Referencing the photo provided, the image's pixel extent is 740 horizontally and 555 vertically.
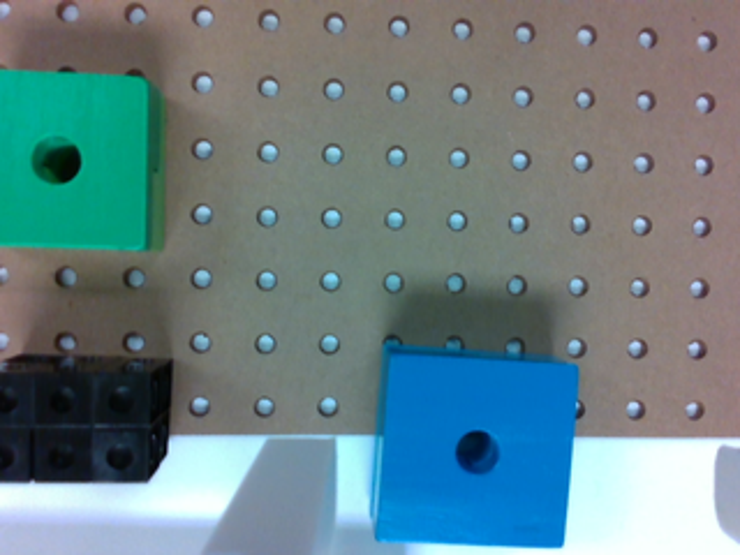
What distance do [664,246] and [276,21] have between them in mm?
181

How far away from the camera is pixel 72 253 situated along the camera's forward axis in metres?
0.275

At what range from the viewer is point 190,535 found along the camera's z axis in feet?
0.929

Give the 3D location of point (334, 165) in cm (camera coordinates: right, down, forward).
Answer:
(-1.5, -4.4, 28.2)

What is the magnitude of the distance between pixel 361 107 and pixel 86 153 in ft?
0.341

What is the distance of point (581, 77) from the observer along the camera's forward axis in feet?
0.948

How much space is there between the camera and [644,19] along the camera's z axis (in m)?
0.291

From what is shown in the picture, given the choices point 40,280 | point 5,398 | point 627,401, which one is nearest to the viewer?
point 5,398

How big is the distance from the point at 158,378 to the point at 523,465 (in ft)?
0.447

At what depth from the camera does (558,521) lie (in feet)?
0.860

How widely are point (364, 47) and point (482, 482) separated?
173 mm

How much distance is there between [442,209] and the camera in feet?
0.938

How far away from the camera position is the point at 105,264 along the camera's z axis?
10.89 inches

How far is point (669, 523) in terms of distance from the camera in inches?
11.79

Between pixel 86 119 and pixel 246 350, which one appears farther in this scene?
pixel 246 350

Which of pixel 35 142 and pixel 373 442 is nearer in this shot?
pixel 35 142

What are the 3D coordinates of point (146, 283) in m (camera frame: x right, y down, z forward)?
(-0.088, 0.003, 0.278)

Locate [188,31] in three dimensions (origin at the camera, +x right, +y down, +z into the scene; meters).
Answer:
(-0.071, -0.095, 0.277)

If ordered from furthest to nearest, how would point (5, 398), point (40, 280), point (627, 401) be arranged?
point (627, 401) → point (40, 280) → point (5, 398)

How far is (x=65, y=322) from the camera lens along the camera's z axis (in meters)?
0.276

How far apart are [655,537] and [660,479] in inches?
0.96

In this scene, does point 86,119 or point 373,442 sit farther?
point 373,442

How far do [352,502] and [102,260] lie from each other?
138 mm
